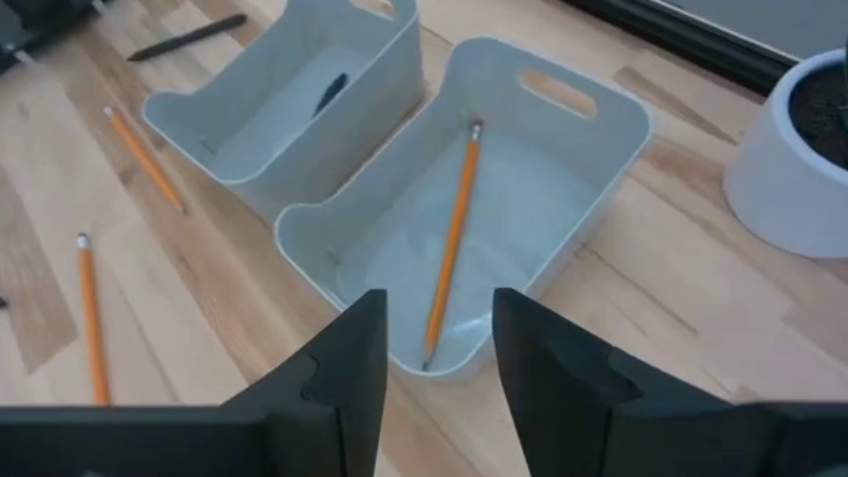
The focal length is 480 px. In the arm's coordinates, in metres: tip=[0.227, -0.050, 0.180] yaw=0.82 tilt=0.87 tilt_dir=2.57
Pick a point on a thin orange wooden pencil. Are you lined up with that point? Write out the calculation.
Thin orange wooden pencil: at (88, 286)
Spot straight below the gripper: (480, 412)
Error right in the image ≈ -0.306 m
Error up in the image ≈ 0.100 m
Image right, in the arm's axes = (cos(yaw), sin(yaw)) = (cos(0.82), sin(0.82)) = (0.682, 0.731)
Image up, in the arm's axes = (-sin(yaw), cos(yaw)) = (-0.731, 0.682)
Move = error right × image right + error up × image up = -0.306 × (0.682, 0.731) + 0.100 × (-0.731, 0.682) = (-0.282, -0.155) m
Target = tip + move = (0.227, -0.050) + (-0.282, -0.155) = (-0.055, -0.205) m
Length of the move = √((-0.282)² + (-0.155)²) = 0.322 m
Lined up (within 0.02 m)? 0.322 ≥ 0.02, so no
